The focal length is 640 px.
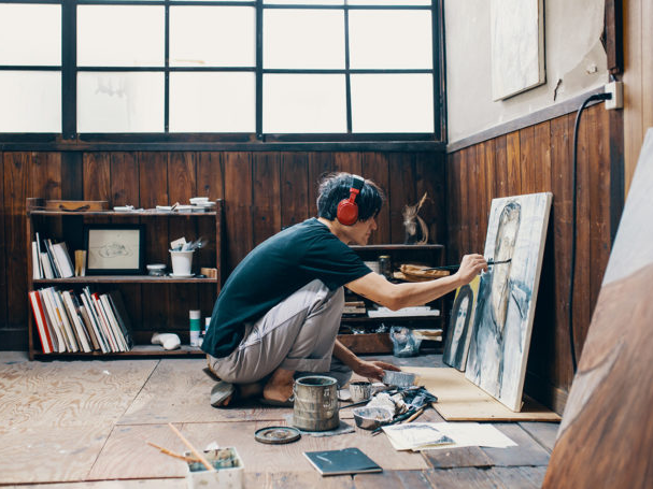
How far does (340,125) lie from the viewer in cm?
411

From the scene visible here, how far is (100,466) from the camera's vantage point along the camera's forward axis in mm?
2041

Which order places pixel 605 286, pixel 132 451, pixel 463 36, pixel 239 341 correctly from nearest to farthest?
1. pixel 605 286
2. pixel 132 451
3. pixel 239 341
4. pixel 463 36

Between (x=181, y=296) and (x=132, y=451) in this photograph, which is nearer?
(x=132, y=451)

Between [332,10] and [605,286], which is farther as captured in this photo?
[332,10]

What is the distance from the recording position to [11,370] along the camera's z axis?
3433 millimetres

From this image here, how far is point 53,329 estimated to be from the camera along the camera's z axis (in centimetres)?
364

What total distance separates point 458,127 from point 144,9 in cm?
212

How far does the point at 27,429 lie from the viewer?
2437 mm

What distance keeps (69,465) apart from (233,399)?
2.62ft

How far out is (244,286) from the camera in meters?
2.63

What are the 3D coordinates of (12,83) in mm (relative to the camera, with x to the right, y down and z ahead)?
(-1973, -1013, 3985)

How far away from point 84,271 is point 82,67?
1.30 metres

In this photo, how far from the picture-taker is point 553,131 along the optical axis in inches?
102

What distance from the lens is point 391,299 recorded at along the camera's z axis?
2.45 metres

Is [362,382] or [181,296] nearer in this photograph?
[362,382]

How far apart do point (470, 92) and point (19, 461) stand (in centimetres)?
287

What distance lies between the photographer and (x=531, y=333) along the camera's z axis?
274 centimetres

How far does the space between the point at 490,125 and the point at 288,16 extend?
159 centimetres

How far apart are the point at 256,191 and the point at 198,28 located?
1119 mm

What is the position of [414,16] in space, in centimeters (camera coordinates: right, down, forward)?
(58, -150, 418)

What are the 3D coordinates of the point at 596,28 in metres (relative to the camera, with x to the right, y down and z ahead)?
(0.96, -0.77, 2.27)

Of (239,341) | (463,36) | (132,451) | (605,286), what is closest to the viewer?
(605,286)
